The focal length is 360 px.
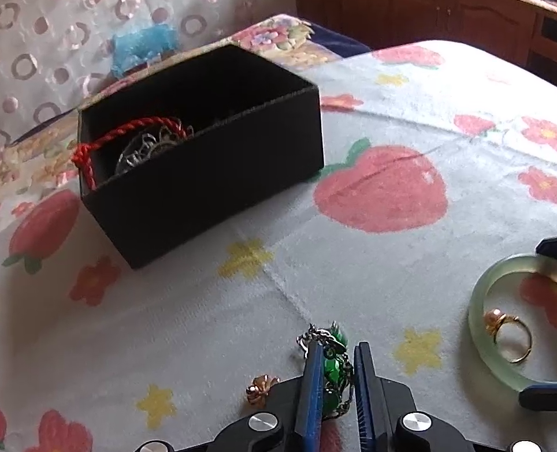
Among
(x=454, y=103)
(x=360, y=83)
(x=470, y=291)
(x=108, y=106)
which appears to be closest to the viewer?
(x=470, y=291)

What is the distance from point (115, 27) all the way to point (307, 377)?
2077mm

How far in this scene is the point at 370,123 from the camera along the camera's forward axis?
24.4 cm

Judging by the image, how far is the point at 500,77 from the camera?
0.945 ft

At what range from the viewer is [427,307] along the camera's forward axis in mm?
141

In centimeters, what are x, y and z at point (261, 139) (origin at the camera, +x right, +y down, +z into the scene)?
(-0.9, -4.4, 17.6)

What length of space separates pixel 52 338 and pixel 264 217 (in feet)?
0.462

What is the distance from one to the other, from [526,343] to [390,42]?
1.741 m

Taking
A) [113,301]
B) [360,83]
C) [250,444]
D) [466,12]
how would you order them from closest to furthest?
[250,444] → [113,301] → [360,83] → [466,12]

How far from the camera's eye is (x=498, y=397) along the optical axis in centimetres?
10.7

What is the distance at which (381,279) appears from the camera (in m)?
0.155

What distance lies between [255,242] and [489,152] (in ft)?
0.543

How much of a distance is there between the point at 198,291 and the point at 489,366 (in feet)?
0.445

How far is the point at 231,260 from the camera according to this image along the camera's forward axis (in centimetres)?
17.7

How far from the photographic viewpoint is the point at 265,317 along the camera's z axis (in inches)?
5.99

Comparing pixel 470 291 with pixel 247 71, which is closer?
pixel 470 291

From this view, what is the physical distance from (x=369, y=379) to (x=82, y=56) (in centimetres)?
207.9

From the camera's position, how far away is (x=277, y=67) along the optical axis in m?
0.201

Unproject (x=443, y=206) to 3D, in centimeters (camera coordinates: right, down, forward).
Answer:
(8.9, -1.2, 17.8)

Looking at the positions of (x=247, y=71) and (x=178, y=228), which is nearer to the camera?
(x=178, y=228)

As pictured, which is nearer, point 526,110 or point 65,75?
point 526,110

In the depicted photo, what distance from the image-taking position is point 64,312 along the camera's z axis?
17.5 cm

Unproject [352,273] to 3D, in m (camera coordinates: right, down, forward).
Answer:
(0.034, 0.022, 0.160)
